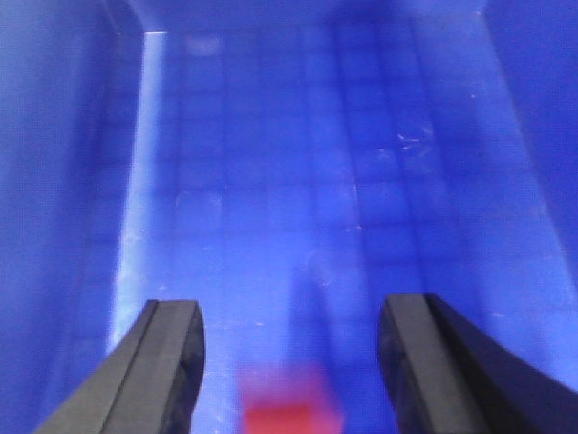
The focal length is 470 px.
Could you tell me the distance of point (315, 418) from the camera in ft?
0.849

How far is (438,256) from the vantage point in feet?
1.030

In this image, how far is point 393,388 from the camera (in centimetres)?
10.4

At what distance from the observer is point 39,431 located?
0.076 meters

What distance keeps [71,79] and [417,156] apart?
243 millimetres

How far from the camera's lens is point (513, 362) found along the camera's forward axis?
0.083 metres

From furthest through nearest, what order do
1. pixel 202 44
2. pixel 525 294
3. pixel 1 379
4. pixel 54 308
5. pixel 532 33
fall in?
pixel 202 44
pixel 532 33
pixel 525 294
pixel 54 308
pixel 1 379

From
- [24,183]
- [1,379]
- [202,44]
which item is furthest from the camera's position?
[202,44]

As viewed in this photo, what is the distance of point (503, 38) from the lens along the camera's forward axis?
0.380 m

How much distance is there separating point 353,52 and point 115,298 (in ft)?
0.882

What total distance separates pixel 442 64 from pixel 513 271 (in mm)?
180

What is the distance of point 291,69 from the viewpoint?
387 millimetres

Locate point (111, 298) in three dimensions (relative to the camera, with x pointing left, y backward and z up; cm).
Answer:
(11.2, -30.0, -5.1)

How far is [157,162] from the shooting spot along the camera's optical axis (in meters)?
0.347

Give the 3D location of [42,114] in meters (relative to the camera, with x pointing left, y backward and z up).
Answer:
(0.137, -0.262, 0.057)

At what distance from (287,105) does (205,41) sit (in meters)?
0.098

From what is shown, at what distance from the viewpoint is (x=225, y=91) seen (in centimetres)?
37.8

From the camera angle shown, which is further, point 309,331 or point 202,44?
point 202,44

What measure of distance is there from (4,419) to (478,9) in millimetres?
438

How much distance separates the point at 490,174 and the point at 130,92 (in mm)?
282

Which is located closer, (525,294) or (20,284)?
(20,284)

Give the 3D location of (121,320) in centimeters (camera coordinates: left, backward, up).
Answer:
(10.3, -29.4, -6.4)
